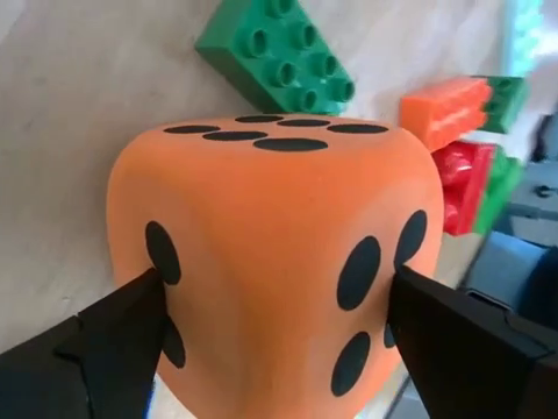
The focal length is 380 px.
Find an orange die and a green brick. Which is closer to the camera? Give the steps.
Orange die: at (274, 207), depth: about 7.1 cm
Green brick: at (262, 44), depth: about 12.6 cm
Compare the depths: 7.1 < 12.6
Answer: orange die
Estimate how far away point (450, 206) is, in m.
0.249
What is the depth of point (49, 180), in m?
0.117
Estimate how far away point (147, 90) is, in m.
0.126
